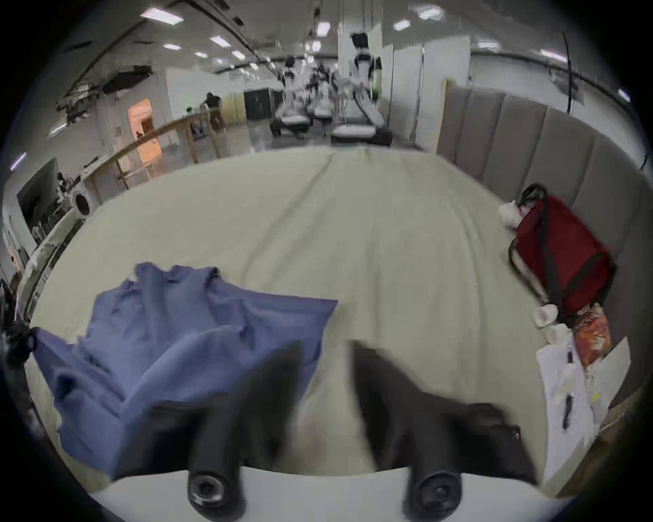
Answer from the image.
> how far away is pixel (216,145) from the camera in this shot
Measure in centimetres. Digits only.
168.7
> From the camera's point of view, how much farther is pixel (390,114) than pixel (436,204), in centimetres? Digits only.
252.3
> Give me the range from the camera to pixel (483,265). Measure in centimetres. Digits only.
23.9
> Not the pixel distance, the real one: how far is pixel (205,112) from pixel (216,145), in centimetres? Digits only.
51.4
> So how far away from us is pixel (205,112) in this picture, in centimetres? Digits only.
119.4
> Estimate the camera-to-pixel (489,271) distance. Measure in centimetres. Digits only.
23.0
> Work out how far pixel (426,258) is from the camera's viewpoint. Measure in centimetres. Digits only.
25.2
